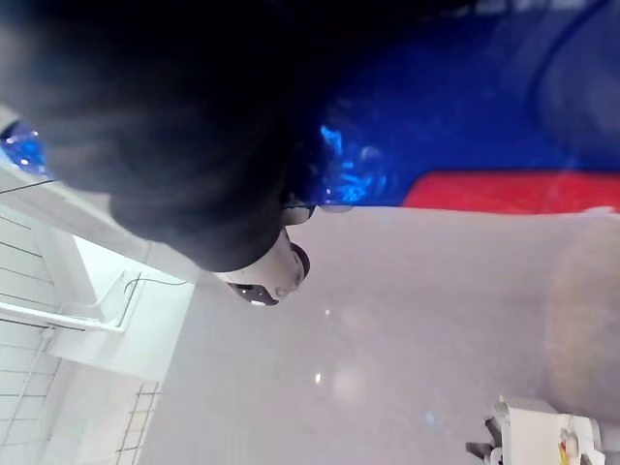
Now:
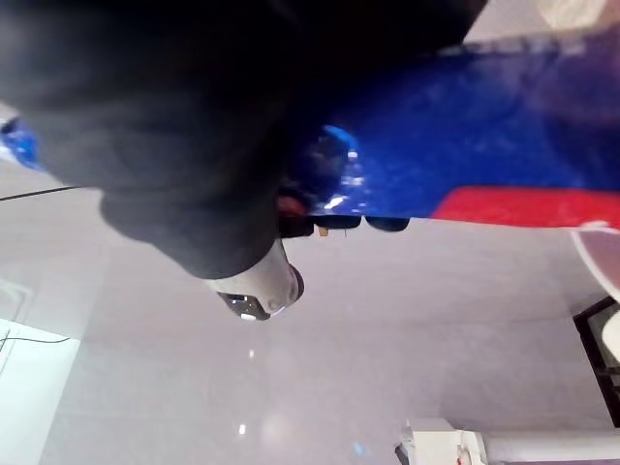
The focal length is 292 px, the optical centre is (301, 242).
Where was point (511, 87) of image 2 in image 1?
moved
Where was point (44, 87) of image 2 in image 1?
on the gripper
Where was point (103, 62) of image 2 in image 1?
on the gripper
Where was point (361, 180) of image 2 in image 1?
moved
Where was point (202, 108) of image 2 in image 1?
on the gripper
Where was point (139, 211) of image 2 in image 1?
on the gripper
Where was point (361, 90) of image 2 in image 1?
moved
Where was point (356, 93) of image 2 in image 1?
moved
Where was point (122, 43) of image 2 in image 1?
on the gripper
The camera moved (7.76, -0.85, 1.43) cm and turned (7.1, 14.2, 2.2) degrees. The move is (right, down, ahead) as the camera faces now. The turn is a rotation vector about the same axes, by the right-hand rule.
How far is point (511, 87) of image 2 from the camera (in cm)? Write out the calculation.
In image 1: it moved, so can't triangulate
Depth by eye ≈ 6.1 cm
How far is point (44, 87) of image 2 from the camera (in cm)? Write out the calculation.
In image 1: it moves with the camera, so can't triangulate
Depth by eye ≈ 3.7 cm
